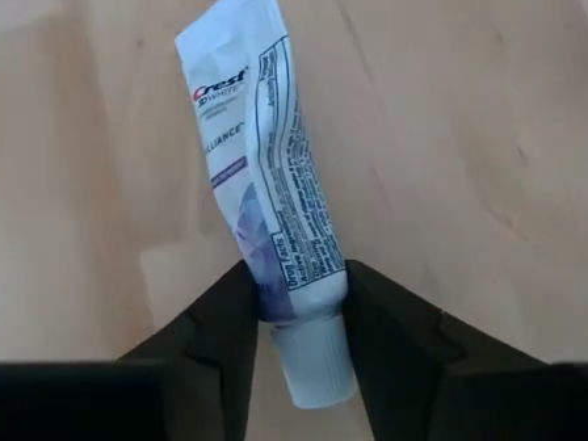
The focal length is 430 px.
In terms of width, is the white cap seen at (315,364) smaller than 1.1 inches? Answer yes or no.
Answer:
Yes
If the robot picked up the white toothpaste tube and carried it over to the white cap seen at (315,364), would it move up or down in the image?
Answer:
Down
